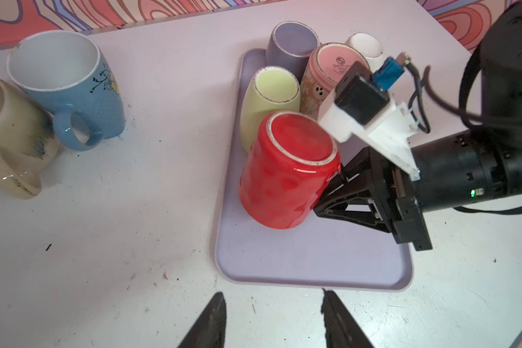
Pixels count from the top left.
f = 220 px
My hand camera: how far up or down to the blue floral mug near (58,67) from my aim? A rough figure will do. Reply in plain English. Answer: Nudge it 8cm up.
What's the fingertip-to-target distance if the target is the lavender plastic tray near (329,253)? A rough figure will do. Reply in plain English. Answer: About 23cm from the lavender plastic tray.
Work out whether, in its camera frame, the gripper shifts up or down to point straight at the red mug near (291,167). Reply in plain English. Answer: Shift up.
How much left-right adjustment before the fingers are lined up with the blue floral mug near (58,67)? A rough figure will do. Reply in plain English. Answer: Around 25cm to the left.
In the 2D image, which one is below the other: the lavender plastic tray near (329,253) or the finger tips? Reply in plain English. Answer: The finger tips appear below the lavender plastic tray near (329,253) in the 2D image.
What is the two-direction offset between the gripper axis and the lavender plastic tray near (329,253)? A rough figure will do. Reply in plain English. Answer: Shift 8cm to the right and 13cm down.
